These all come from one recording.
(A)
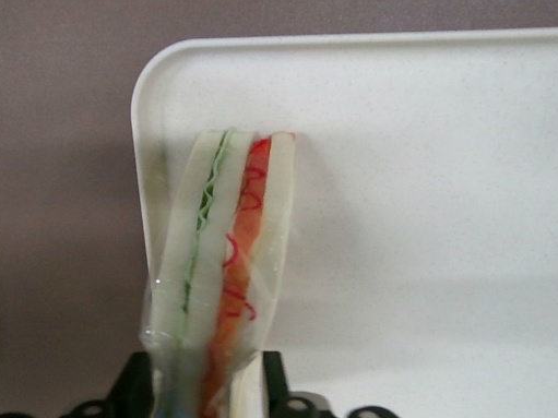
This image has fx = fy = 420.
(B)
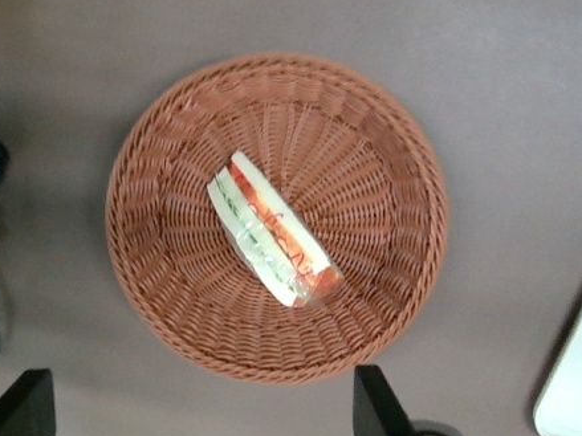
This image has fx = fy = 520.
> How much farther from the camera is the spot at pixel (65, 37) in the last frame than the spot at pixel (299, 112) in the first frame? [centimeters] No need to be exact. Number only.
25
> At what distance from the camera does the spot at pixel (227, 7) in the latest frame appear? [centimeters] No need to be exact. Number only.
45
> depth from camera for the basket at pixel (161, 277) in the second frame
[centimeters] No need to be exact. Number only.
48
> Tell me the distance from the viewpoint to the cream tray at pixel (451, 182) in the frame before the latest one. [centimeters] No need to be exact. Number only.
20
